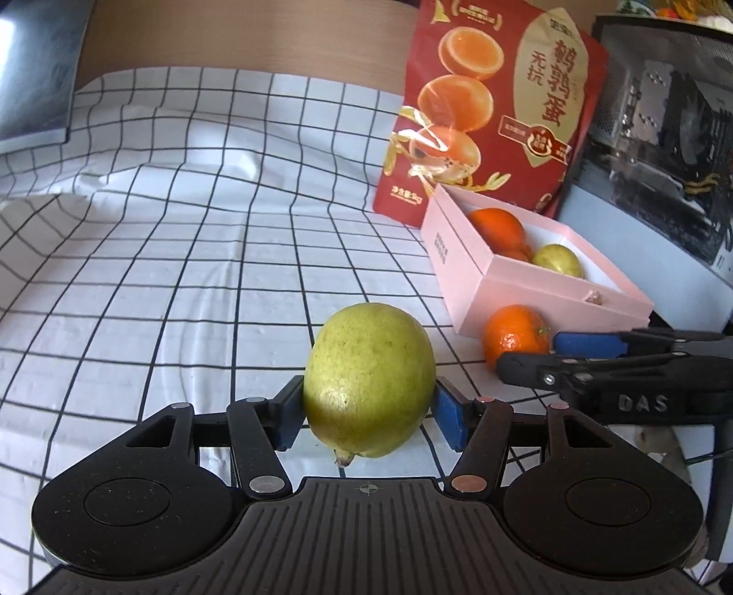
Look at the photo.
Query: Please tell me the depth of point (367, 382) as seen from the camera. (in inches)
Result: Approx. 5 inches
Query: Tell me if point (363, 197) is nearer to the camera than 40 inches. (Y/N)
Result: Y
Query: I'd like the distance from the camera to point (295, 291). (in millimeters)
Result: Approx. 250 millimeters
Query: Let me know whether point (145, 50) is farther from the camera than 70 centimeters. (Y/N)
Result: N
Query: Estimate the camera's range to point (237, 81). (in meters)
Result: Approx. 0.35 meters
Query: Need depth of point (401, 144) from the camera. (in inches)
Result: Approx. 15 inches
